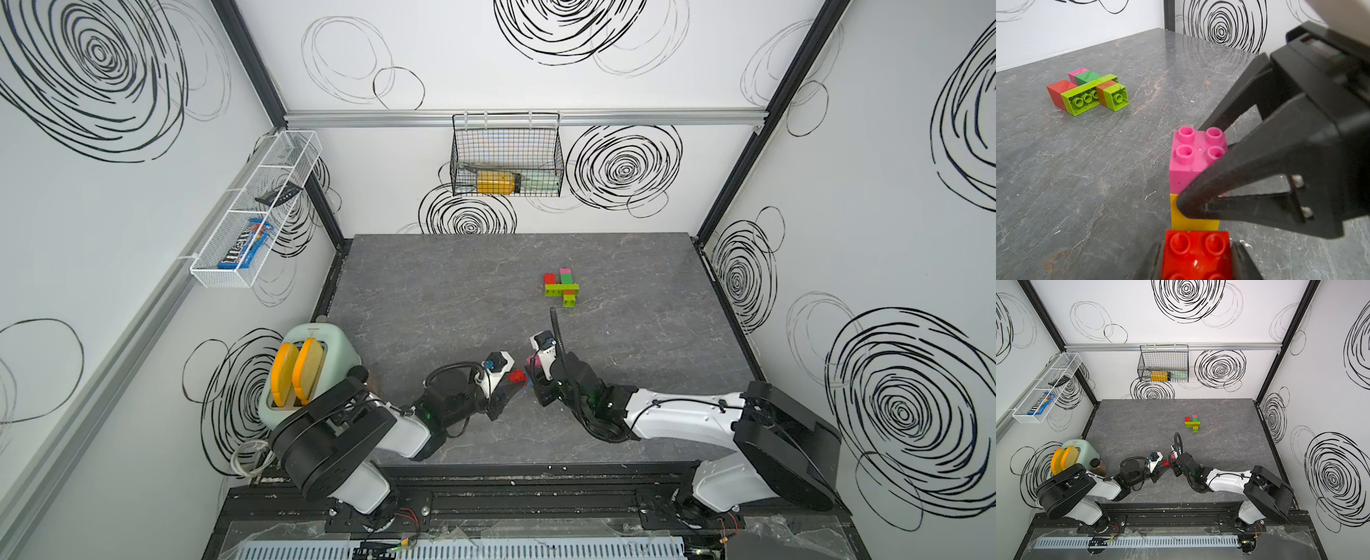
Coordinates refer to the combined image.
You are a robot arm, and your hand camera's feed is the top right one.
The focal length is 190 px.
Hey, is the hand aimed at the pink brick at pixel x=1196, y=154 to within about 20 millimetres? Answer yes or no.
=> No.
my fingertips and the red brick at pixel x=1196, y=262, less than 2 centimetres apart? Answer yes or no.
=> Yes.
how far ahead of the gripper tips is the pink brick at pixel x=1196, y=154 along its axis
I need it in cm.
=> The along-axis distance from the fingertips to the pink brick at pixel x=1196, y=154 works out to 2.9 centimetres.
